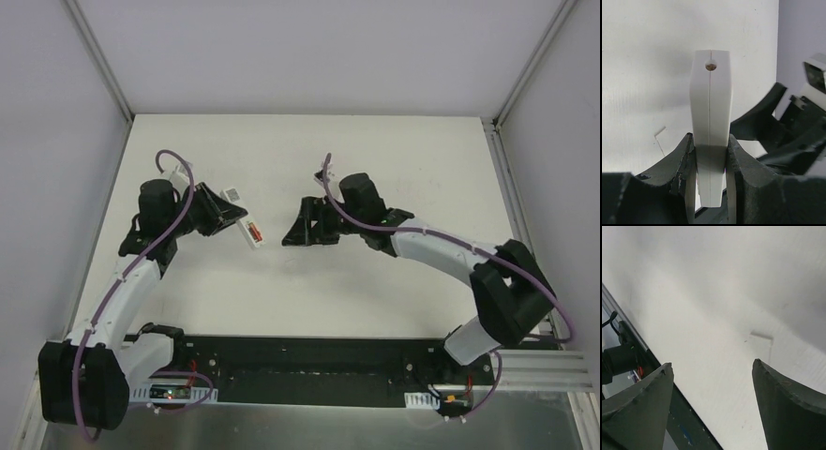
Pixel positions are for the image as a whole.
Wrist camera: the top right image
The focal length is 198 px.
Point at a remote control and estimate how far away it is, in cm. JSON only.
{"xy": [711, 103], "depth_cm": 9.2}
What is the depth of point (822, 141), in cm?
22.2
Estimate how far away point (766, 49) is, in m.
0.700
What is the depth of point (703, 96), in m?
0.089
